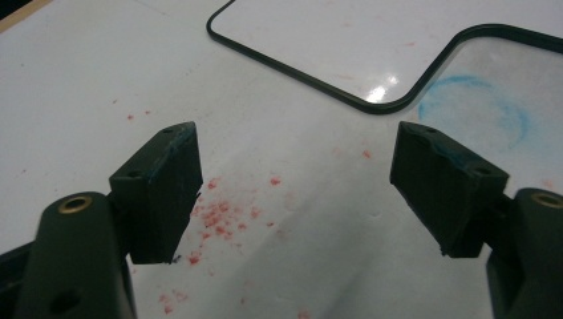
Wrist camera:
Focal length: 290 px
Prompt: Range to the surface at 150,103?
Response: ~7.5 inches

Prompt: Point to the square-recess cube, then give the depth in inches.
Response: not found

